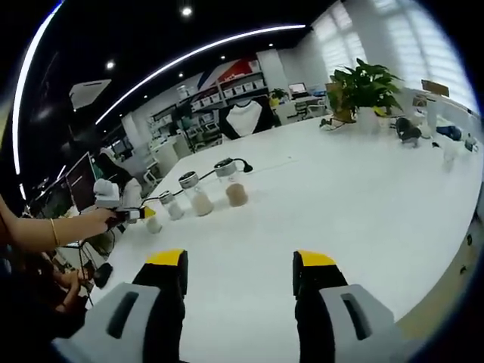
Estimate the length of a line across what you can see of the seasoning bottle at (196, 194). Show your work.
Actual size ≈ 12.8 cm
Opposite edges: (185, 174), (207, 214)
Size in the image = √((207 − 185)² + (214 − 174)²) = 46 px
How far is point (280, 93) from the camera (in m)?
2.755
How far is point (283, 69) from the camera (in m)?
3.942
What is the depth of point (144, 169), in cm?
222.4
